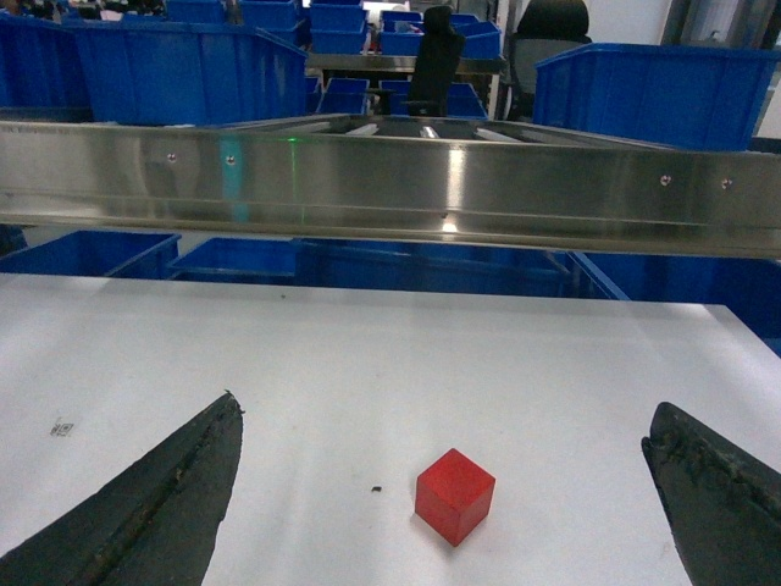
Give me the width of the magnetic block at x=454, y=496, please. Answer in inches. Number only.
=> 1.8
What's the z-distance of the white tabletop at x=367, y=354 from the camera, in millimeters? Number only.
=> 465
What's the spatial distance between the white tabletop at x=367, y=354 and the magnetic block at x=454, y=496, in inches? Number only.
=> 7.7
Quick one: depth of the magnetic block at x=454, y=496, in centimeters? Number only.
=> 29.4
